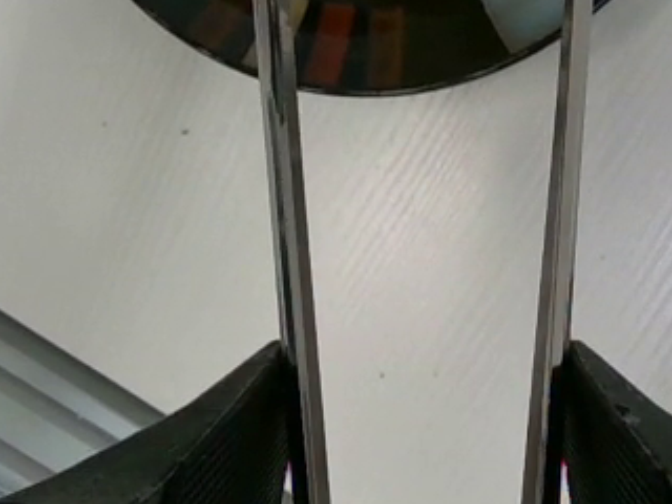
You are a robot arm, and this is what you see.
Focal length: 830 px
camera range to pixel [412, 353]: 12.0 in
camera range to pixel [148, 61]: 12.1 in
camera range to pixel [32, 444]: 14.2 in
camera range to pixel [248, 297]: 12.5 in
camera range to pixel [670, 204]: 10.5 in
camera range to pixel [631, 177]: 10.6 in
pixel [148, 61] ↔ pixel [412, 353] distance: 5.6 in
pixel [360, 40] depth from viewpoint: 10.4 in
